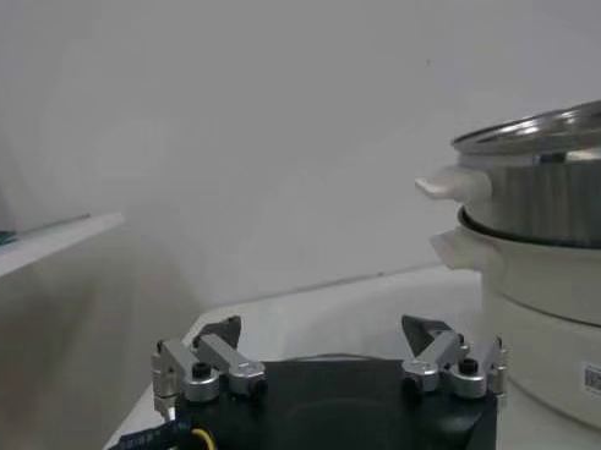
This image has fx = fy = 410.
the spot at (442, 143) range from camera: 25.0 inches
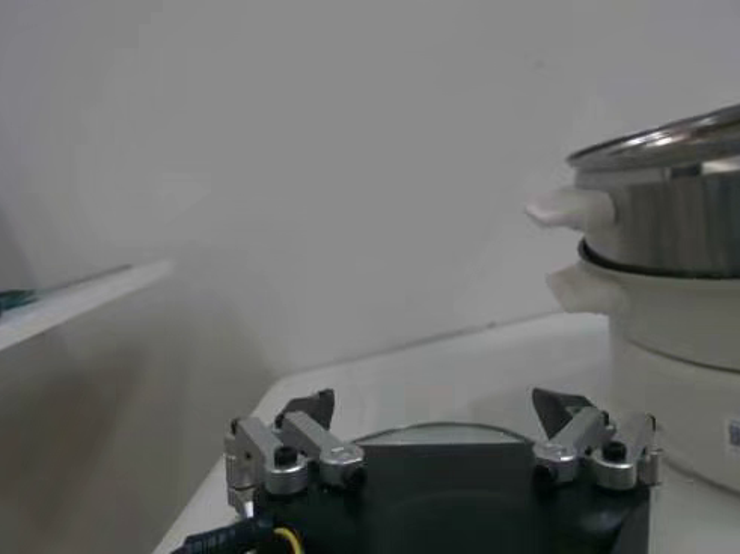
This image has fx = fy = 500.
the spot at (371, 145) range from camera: 25.5 inches
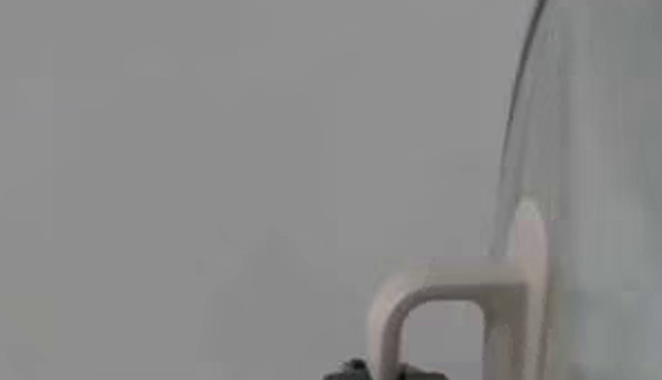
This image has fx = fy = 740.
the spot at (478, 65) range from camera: 21.9 inches
